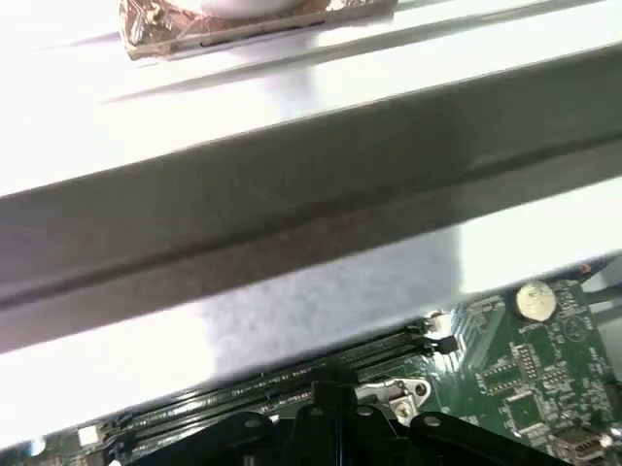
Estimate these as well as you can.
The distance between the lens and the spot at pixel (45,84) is 211 millimeters.
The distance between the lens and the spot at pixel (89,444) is 150 millimeters.
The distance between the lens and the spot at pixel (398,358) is 181 millimeters.
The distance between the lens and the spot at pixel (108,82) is 214 millimeters.
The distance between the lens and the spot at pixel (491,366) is 185 millimeters.
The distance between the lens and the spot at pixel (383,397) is 174 millimeters.
